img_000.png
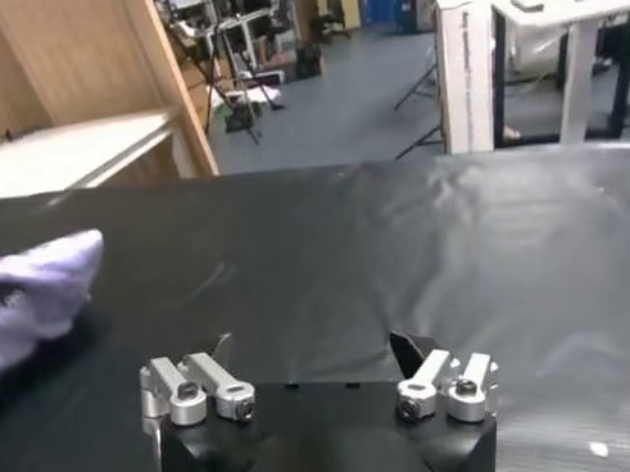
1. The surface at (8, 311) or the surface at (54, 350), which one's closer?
The surface at (8, 311)
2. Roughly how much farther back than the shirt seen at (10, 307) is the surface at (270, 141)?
Around 3.056 m
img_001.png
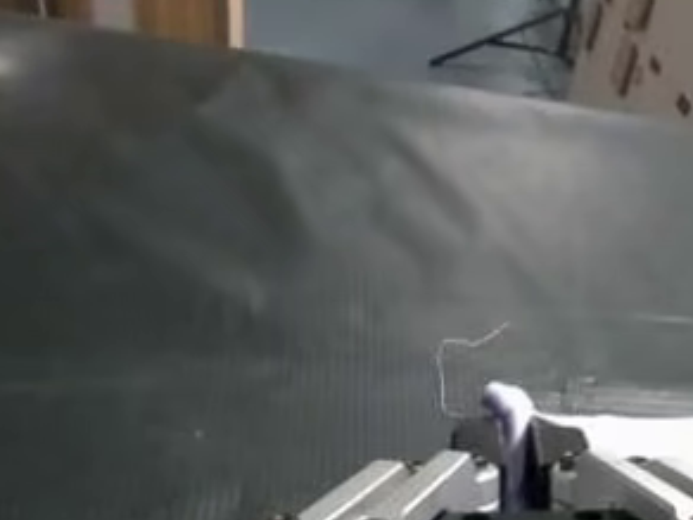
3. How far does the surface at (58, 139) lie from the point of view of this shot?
Around 0.320 m
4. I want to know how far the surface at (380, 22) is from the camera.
Around 2.491 m
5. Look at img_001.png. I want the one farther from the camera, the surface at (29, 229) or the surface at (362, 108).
The surface at (362, 108)
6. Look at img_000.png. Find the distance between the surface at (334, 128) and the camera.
Around 3.258 m
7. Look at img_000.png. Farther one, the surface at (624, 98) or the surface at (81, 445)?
The surface at (624, 98)
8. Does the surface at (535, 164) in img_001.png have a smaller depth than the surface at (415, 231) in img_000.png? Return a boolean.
True
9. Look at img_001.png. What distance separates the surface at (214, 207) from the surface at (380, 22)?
Around 2.321 m
